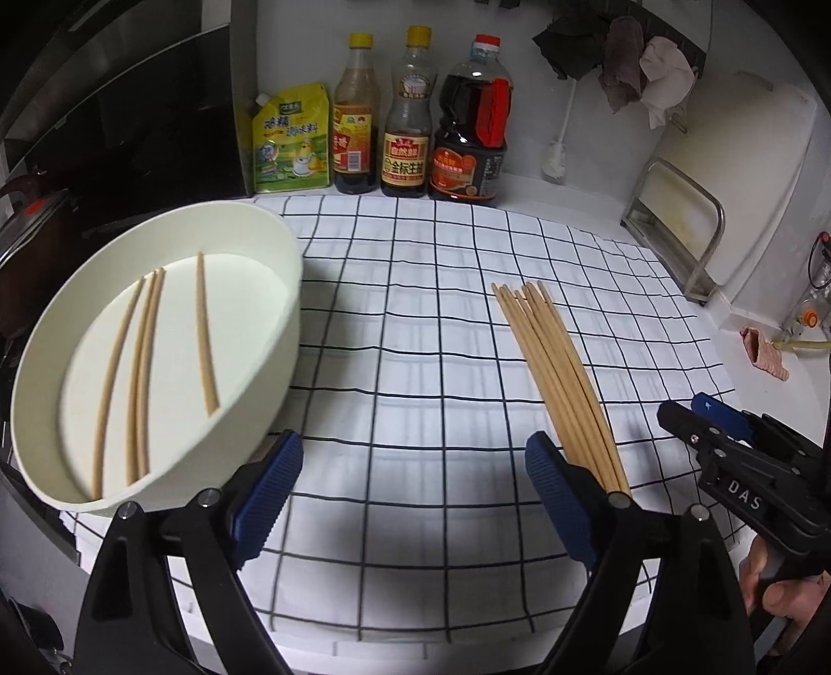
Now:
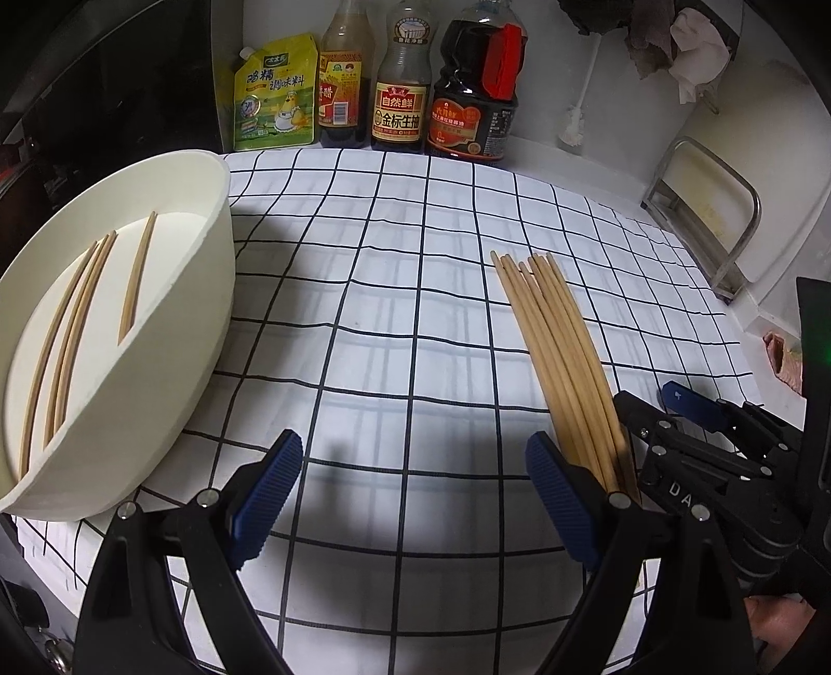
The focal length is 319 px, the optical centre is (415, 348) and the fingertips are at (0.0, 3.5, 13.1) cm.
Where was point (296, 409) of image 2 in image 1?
[359, 411]
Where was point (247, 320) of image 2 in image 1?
[307, 345]
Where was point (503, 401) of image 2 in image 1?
[509, 398]
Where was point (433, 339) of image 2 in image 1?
[454, 355]
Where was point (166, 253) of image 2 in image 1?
[226, 289]
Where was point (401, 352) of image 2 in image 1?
[431, 365]
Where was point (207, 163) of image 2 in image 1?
[260, 215]
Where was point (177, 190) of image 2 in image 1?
[224, 234]
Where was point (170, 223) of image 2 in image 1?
[219, 262]
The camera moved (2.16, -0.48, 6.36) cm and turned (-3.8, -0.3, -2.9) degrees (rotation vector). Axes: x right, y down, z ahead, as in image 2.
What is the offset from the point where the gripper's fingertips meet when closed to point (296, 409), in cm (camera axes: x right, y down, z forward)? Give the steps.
In image 1: (359, 411)
Lens distortion: too large to triangulate
Depth ~ 15.2 cm
Right of the camera ~ -6.0 cm
Down from the camera ~ 3.1 cm
Offset = (right, down, depth) - fingertips = (-6.0, 3.1, 15.2) - (0.0, 3.5, 13.1) = (-6.0, -0.4, 2.1) cm
Between the fingers? no
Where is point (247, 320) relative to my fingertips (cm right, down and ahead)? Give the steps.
In image 1: (307, 345)
Lens distortion: too large to triangulate
Depth ~ 18.0 cm
Right of the camera ~ -10.5 cm
Down from the camera ~ -1.8 cm
Offset = (right, down, depth) - fingertips = (-10.5, -1.8, 18.0) - (0.0, 3.5, 13.1) = (-10.5, -5.3, 4.9) cm
Between the fingers? no
